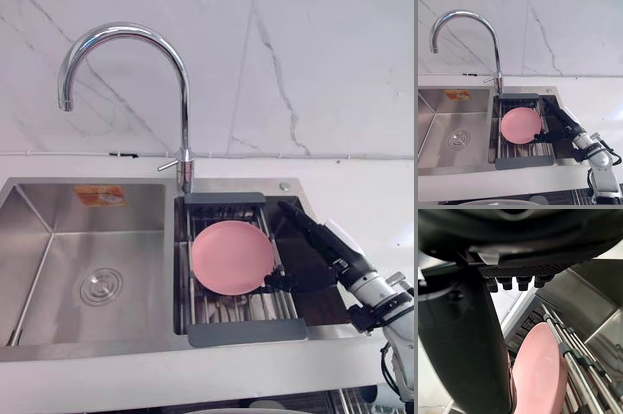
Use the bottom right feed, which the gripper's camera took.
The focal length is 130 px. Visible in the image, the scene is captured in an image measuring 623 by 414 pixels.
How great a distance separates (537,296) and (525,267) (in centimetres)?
25.5

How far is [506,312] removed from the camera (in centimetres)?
51.8

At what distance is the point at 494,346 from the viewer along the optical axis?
65 millimetres

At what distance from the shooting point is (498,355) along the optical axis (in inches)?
2.64

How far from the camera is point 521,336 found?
0.361 m

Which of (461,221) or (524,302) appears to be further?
(524,302)

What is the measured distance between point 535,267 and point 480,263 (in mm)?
32

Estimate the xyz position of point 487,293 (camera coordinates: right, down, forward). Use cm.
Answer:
(-1.6, -0.9, 6.3)

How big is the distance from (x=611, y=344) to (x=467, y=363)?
35.8cm

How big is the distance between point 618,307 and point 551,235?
1.241ft

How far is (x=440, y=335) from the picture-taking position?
49 millimetres

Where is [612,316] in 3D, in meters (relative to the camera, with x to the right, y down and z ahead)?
(0.236, 0.014, 0.349)

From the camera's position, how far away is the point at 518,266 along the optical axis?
61 millimetres

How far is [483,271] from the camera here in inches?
2.79

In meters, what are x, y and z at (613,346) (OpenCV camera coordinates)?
(0.215, 0.081, 0.311)

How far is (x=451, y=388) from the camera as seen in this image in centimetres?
6.0

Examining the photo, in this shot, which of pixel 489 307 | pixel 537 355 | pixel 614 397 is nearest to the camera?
pixel 489 307

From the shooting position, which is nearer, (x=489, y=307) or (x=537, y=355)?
(x=489, y=307)

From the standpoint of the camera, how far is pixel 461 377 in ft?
0.191

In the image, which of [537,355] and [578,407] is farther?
[537,355]

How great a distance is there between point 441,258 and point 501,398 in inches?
3.09

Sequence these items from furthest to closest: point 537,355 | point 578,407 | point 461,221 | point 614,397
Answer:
point 537,355 > point 578,407 > point 614,397 > point 461,221

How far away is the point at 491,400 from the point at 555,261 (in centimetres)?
8.0
